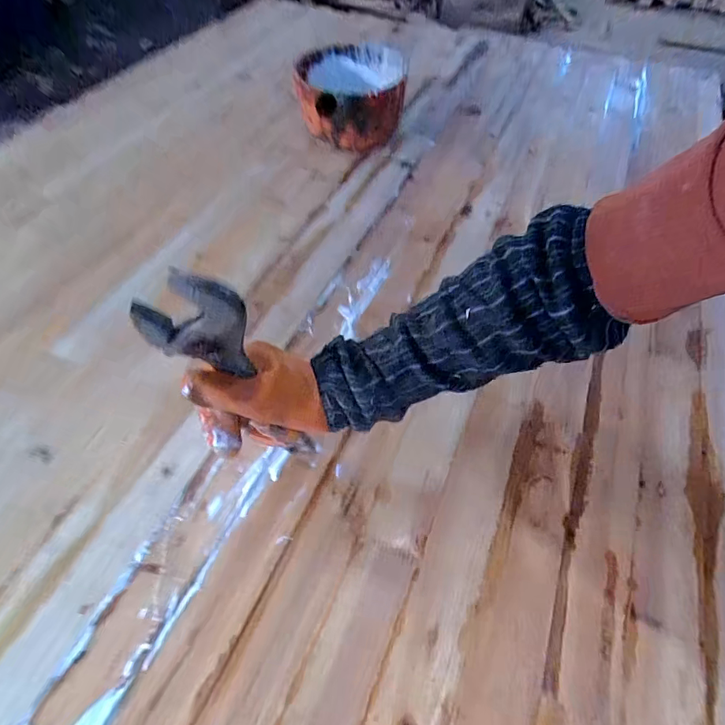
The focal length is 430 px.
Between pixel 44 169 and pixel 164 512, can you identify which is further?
pixel 44 169

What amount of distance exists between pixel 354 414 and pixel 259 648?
0.681 ft

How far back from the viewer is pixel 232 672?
344mm

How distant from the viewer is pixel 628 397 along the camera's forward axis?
486 millimetres

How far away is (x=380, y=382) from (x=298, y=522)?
7.01 inches

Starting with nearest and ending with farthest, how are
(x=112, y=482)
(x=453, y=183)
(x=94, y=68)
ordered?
(x=112, y=482)
(x=453, y=183)
(x=94, y=68)

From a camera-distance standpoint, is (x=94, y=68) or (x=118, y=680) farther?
(x=94, y=68)

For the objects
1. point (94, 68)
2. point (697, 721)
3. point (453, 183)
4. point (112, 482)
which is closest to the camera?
point (697, 721)

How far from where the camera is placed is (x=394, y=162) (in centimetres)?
76.2

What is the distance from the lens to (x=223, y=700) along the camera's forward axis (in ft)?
1.092

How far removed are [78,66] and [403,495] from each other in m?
2.250

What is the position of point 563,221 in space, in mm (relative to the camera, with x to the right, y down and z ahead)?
(139, -97, 301)

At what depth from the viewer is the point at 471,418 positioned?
47.3cm

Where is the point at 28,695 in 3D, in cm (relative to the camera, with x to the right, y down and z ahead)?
(-25.7, 25.6, 33.4)

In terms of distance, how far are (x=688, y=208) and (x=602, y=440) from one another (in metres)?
0.292

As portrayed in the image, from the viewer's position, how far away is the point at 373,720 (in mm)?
327

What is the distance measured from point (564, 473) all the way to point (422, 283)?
0.308 m

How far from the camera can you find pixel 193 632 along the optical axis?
36.0cm

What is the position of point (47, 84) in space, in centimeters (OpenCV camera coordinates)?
(-134.7, -118.9, 185.8)

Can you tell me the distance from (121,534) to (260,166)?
62.2 centimetres

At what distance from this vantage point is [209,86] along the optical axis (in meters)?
0.916

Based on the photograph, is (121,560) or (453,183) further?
(453,183)

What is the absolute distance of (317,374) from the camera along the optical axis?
34.0cm
